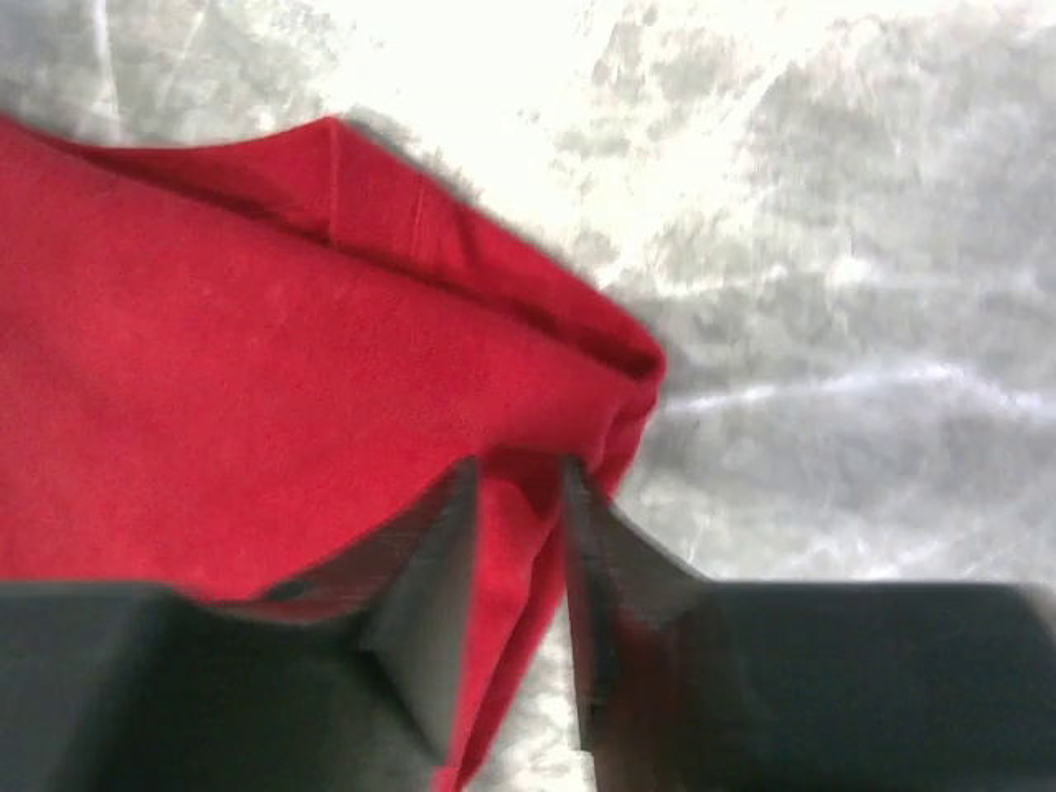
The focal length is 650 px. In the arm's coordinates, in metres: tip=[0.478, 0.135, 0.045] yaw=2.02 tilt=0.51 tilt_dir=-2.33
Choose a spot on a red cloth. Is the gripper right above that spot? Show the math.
Red cloth: pixel (261, 334)
Where the gripper would land: (526, 456)
Offset right in the picture ≈ -0.066 m
Offset up in the picture ≈ 0.027 m
Picture right, in the arm's axes = (cos(yaw), sin(yaw)) = (cos(2.02), sin(2.02)) = (-0.434, 0.901)
Picture up, in the arm's axes = (-sin(yaw), cos(yaw)) = (-0.901, -0.434)
Move = offset right × picture right + offset up × picture up = -0.066 × (-0.434, 0.901) + 0.027 × (-0.901, -0.434) = (0.004, -0.071) m
Goal = tip + move = (0.478, 0.135) + (0.004, -0.071) = (0.482, 0.064) m
Length of the move = √(0.004² + (-0.071)²) = 0.071 m
Lined up (within 0.02 m)? 0.071 ≥ 0.02, so no
